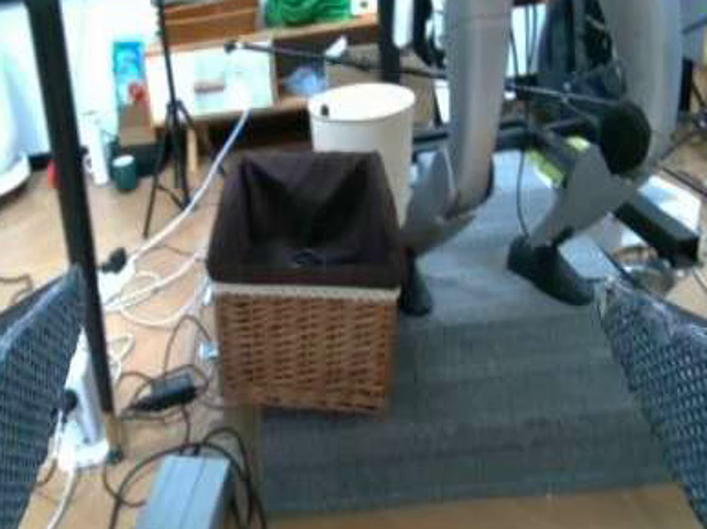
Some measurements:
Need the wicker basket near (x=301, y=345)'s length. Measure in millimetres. 291 mm.
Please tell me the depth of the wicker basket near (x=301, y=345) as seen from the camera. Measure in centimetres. Somewhere near 99.5 cm.
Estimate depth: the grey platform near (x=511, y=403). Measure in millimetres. About 1011 mm.
